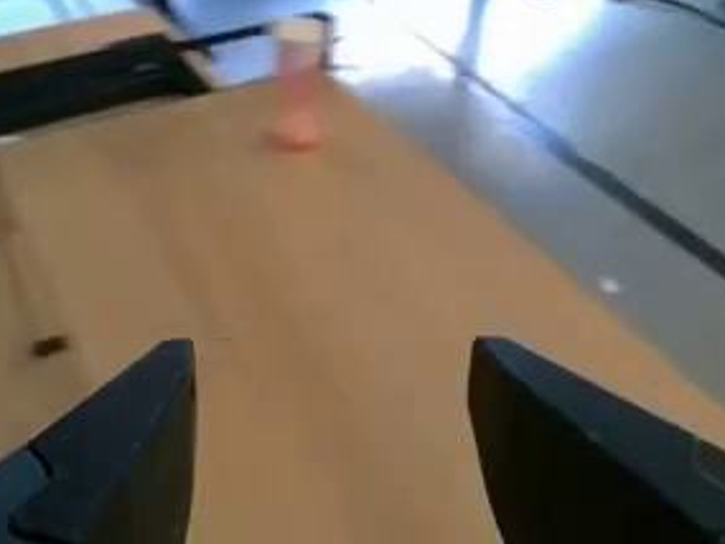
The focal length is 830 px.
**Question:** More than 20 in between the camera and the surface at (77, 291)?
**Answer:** no

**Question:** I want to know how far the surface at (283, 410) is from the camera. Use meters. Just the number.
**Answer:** 0.29

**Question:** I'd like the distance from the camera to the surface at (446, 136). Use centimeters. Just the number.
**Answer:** 224

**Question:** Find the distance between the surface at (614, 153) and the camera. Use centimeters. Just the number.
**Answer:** 222

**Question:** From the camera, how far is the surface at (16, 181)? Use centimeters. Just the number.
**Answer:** 38

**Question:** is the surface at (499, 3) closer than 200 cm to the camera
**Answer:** no

